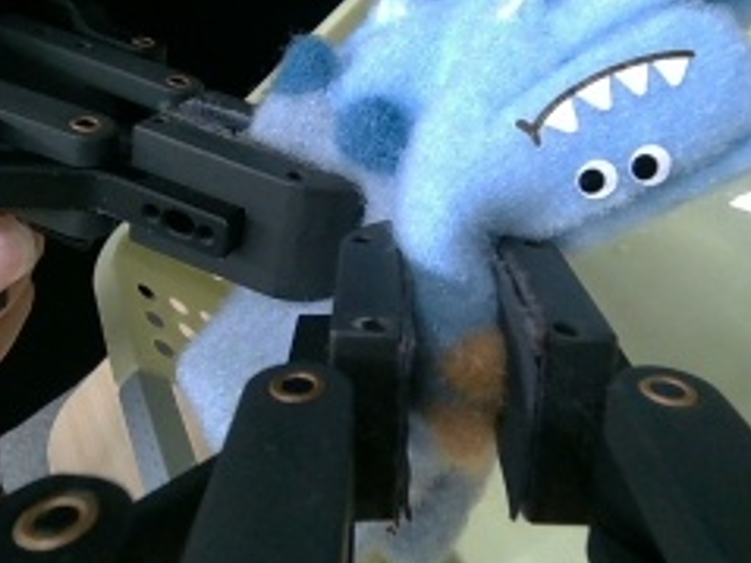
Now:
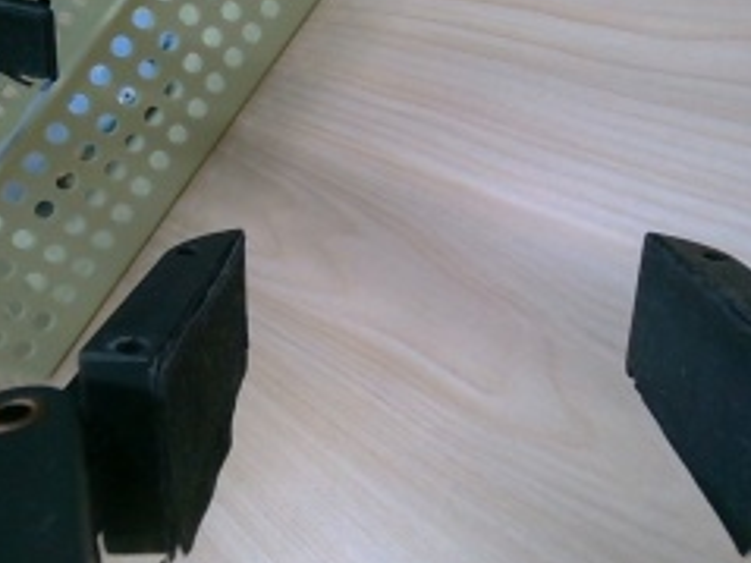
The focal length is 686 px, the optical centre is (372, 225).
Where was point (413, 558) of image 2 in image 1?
out of view
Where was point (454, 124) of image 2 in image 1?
out of view
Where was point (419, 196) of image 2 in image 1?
out of view
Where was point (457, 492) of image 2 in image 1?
out of view
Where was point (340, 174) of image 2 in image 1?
out of view
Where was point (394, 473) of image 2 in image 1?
out of view
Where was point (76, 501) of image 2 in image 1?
on the gripper
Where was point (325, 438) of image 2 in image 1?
out of view
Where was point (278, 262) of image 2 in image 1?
out of view
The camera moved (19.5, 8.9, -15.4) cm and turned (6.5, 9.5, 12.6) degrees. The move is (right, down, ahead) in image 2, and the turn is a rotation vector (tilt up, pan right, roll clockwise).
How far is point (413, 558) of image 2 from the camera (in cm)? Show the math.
In image 1: out of view, so can't triangulate
Depth by eye ≈ 20.1 cm
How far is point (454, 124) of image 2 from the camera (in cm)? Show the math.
In image 1: out of view, so can't triangulate
Depth by eye ≈ 26.7 cm
